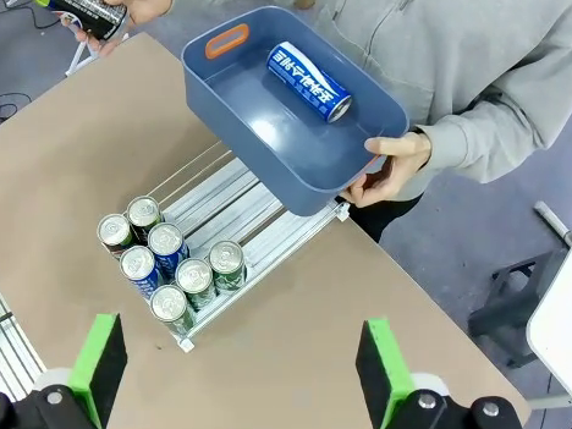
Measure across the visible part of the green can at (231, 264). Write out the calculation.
True span ≈ 4.5 cm
Edges: (212, 270), (243, 262)
Span in the image = √((243 - 212)² + (270 - 262)²) = 32 px
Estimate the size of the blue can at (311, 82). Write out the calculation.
True span ≈ 13.8 cm
Edges: (274, 49), (344, 112)
Span in the image = √((344 - 274)² + (112 - 49)²) = 94 px
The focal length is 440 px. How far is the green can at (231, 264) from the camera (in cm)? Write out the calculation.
Depth = focal length × true span / span in the image = 440 × 4.5 / 32 = 61.9 cm
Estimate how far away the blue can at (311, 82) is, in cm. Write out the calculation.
Depth = focal length × true span / span in the image = 440 × 13.8 / 94 = 64.6 cm
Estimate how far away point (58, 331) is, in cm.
71.7
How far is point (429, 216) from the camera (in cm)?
176.1
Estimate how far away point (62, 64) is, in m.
2.134
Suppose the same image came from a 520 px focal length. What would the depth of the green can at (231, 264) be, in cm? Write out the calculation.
Depth = focal length × true span / span in the image = 520 × 4.5 / 32 = 73.1 cm
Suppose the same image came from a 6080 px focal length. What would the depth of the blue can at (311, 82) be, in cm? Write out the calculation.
Depth = focal length × true span / span in the image = 6080 × 13.8 / 94 = 892.6 cm
